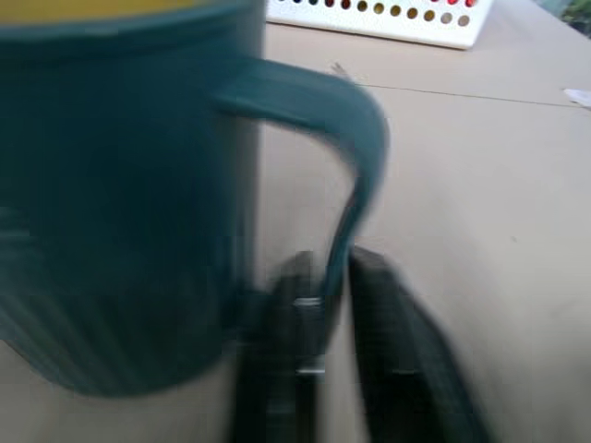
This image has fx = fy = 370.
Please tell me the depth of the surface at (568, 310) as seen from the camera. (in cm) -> 13.8
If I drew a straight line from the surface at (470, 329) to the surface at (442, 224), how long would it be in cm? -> 5.0
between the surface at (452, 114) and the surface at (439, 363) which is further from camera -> surface at (452, 114)
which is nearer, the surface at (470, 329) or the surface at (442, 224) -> surface at (470, 329)
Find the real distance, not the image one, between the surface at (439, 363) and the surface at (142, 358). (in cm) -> 6.8
